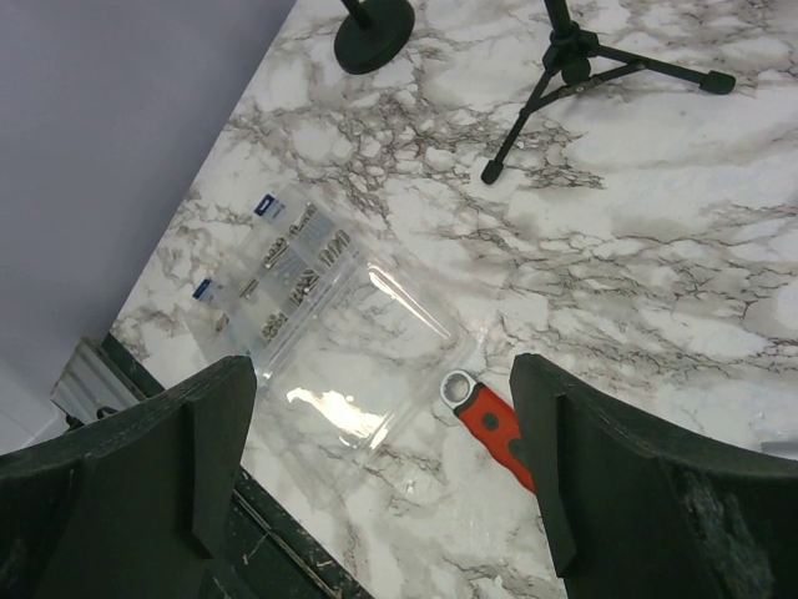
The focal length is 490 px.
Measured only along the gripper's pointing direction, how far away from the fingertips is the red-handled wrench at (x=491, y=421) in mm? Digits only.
86
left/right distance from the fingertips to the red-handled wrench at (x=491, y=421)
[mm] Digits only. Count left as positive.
-74
